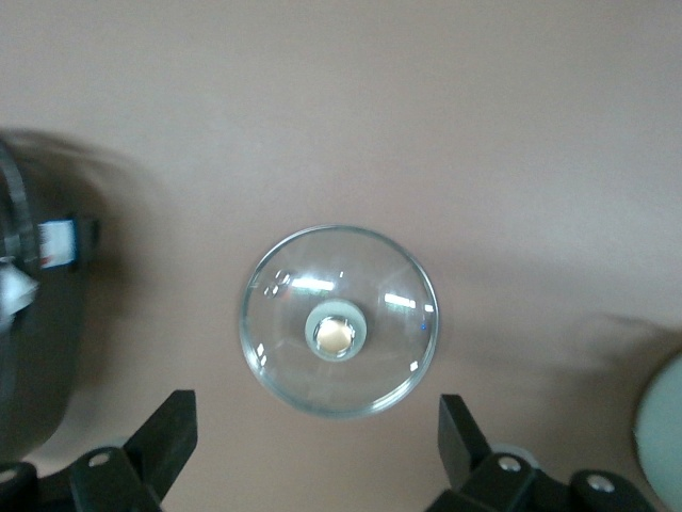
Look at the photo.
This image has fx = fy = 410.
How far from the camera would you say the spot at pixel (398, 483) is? 20.9 inches
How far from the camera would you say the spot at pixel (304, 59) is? 18.5 inches
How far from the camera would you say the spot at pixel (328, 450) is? 20.8 inches
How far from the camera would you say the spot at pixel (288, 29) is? 18.3 inches
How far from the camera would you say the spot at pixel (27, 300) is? 14.4 inches
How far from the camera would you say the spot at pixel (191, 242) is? 19.6 inches
